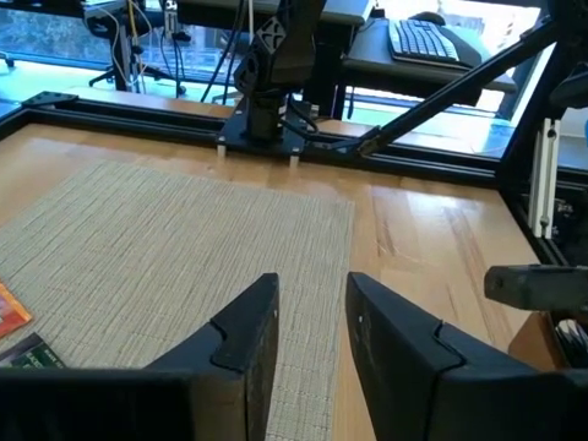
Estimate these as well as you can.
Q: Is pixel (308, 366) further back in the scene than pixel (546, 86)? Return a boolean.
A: false
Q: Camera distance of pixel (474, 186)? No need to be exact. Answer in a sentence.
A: In this image, the depth of pixel (474, 186) is roughly 586 millimetres.
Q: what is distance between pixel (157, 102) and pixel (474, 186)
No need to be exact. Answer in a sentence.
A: Measured point to point, pixel (157, 102) and pixel (474, 186) are 524 millimetres apart.
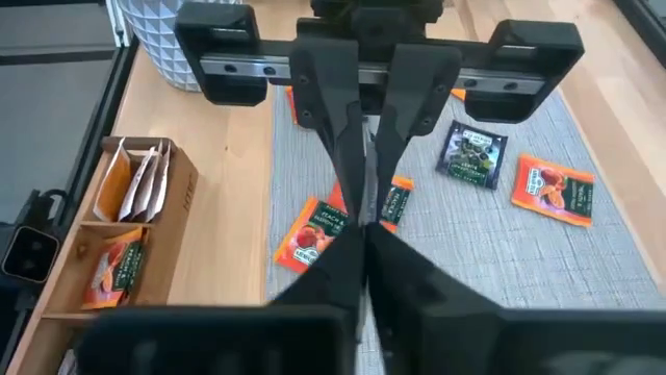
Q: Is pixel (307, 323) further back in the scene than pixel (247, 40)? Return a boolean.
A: false
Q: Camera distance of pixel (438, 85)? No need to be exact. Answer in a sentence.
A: In this image, the depth of pixel (438, 85) is roughly 166 millimetres.
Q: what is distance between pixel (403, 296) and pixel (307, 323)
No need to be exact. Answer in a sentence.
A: Measured point to point, pixel (403, 296) and pixel (307, 323) are 34 millimetres apart.
